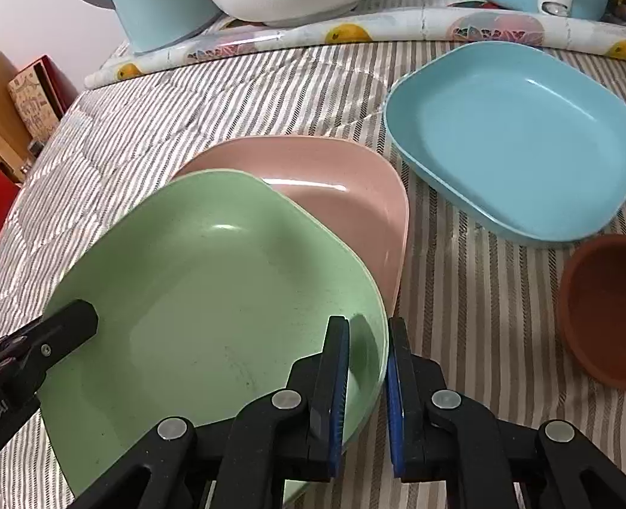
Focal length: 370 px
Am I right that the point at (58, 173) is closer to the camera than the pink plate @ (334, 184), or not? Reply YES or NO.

NO

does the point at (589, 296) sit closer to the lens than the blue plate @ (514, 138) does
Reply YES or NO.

YES

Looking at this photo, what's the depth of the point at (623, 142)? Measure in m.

Somewhere near 0.149 m.

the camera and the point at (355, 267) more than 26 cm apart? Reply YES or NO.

NO

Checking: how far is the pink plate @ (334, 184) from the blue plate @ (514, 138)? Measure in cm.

Roughly 11.2 cm.

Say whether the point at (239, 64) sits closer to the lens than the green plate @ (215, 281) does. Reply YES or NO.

NO

